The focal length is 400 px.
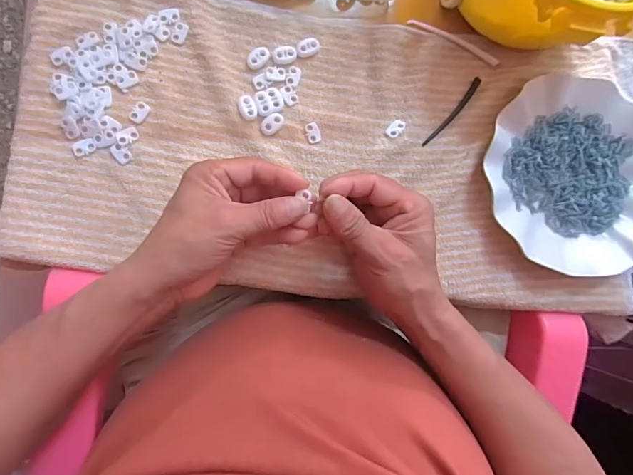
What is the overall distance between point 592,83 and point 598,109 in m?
0.025

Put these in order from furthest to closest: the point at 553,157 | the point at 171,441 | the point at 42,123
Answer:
the point at 553,157
the point at 42,123
the point at 171,441

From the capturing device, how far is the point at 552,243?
0.393m

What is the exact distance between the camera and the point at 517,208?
384mm

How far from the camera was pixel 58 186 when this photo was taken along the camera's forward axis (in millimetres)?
313

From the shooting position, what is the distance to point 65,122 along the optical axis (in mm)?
309

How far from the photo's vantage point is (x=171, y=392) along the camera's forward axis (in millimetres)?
299

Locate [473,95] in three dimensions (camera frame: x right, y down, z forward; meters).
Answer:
(0.150, -0.138, 0.384)

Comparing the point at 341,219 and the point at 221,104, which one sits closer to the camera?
the point at 341,219

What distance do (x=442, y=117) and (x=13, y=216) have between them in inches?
15.26

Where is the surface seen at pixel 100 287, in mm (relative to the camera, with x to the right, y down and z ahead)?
(-148, 33, 262)

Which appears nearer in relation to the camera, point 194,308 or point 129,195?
point 129,195

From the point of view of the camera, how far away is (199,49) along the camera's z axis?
330mm

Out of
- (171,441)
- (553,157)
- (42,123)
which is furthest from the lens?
(553,157)

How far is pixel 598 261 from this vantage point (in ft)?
1.286

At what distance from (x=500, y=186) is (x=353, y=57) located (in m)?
0.180

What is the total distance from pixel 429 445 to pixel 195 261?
198 mm

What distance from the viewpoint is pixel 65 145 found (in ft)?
1.028

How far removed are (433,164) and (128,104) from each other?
28.0 centimetres

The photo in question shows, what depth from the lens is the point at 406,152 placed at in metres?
0.370

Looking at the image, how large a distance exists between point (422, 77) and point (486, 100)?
0.068 m

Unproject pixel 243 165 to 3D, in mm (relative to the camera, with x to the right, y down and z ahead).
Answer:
(-55, -54, 287)

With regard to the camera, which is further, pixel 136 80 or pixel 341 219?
pixel 136 80
